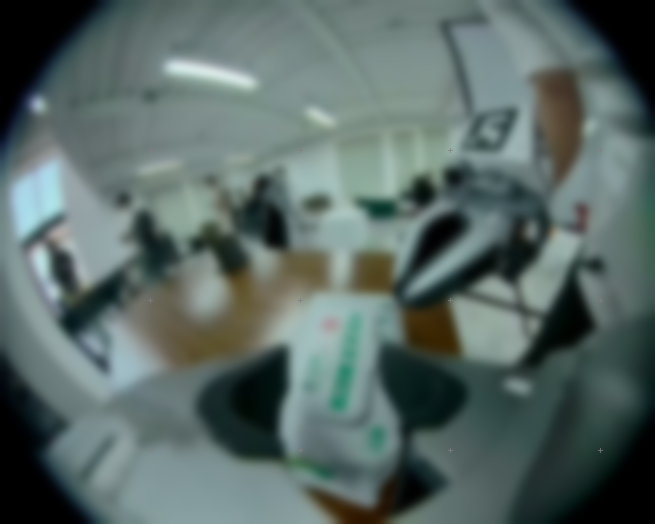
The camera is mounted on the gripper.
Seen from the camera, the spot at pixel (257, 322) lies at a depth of 22.9 centimetres.
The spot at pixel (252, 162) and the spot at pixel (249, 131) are 227.4 centimetres apart.
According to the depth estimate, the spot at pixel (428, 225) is 13.1 centimetres from the camera.
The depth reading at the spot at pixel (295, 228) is 225.7 centimetres.
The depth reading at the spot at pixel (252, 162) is 473.7 centimetres.
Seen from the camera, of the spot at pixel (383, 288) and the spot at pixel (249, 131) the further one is the spot at pixel (249, 131).
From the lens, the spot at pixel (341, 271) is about 34.0 centimetres away.
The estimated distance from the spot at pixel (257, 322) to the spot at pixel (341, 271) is 19.7 centimetres.
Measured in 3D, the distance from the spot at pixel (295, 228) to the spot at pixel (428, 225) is 228.1 centimetres.
